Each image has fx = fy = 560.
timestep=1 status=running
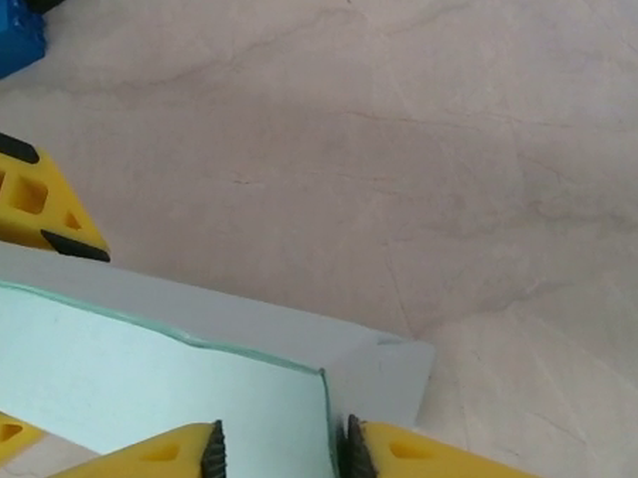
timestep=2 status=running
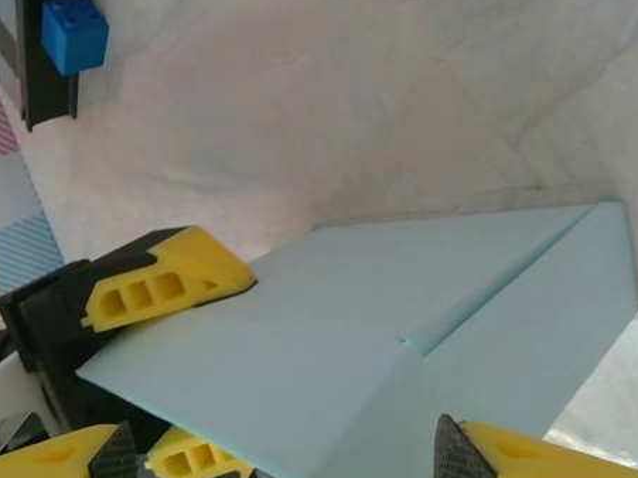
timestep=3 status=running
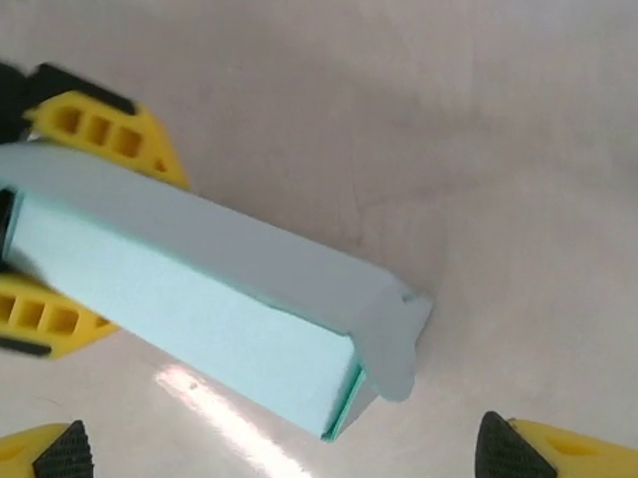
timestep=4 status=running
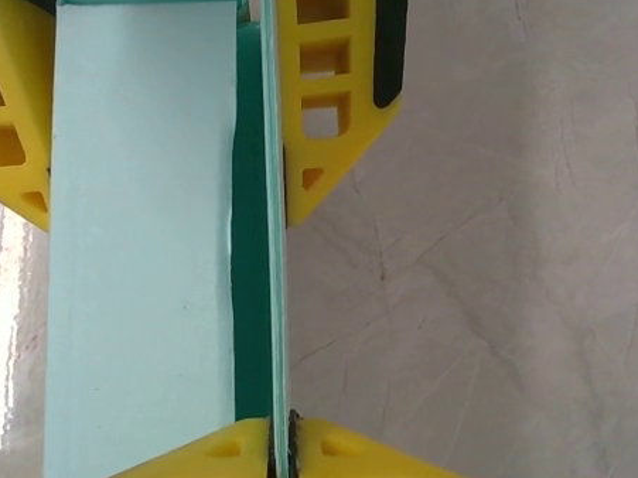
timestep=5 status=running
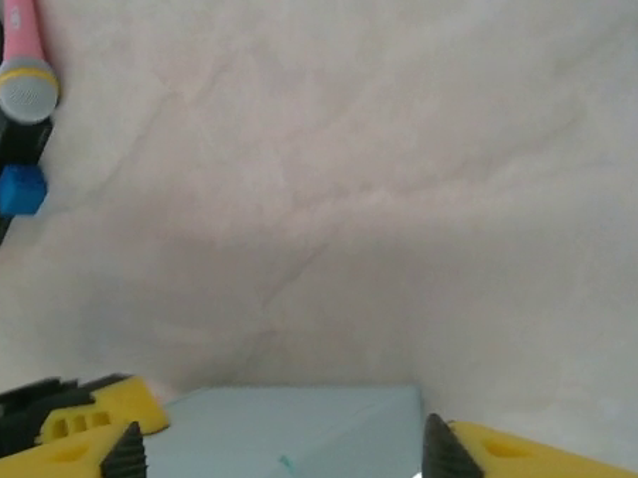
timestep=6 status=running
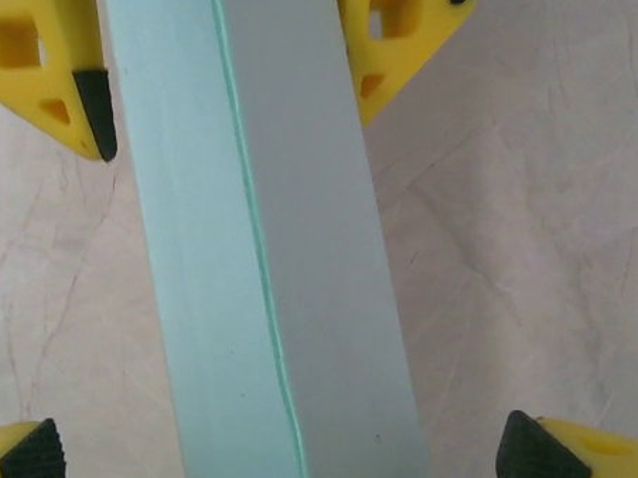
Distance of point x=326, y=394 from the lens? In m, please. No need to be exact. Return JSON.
{"answer_m": 0.09}
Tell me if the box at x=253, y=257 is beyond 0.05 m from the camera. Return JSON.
{"answer": true}
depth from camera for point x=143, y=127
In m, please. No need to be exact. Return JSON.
{"answer_m": 0.09}
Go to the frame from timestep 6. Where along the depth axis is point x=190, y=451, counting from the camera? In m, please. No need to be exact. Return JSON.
{"answer_m": 0.08}
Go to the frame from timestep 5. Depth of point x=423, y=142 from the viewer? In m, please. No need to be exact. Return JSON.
{"answer_m": 0.28}
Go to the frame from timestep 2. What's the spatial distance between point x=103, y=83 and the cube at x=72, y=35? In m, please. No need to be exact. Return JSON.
{"answer_m": 0.06}
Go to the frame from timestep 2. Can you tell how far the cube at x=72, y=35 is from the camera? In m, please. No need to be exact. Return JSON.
{"answer_m": 0.35}
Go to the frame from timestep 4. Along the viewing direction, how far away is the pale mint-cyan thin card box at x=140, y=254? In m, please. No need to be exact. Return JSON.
{"answer_m": 0.11}
